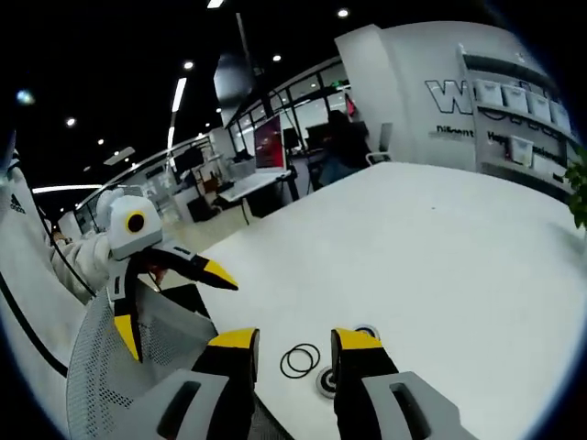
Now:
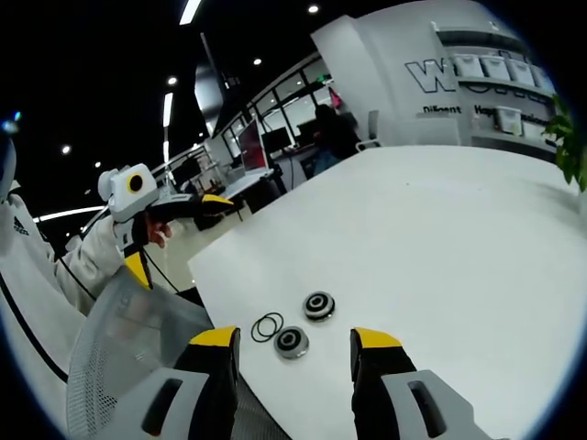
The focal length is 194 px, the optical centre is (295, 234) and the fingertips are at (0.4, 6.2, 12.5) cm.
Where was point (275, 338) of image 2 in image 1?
[317, 377]
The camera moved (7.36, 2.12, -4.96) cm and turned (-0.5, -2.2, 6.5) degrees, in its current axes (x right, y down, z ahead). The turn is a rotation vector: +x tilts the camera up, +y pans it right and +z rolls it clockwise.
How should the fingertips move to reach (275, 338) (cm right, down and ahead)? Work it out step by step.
Match in image 1: (317, 377)
Lens distortion: too large to triangulate
Estimated depth ~ 22.1 cm
Right of the camera ~ -2.6 cm
Down from the camera ~ 13.3 cm
From the fingertips = (right, down, depth) - fingertips = (-2.6, 13.3, 22.1) - (0.4, 6.2, 12.5) = (-3.0, 7.1, 9.6) cm
Is that point where the fingertips would close? no
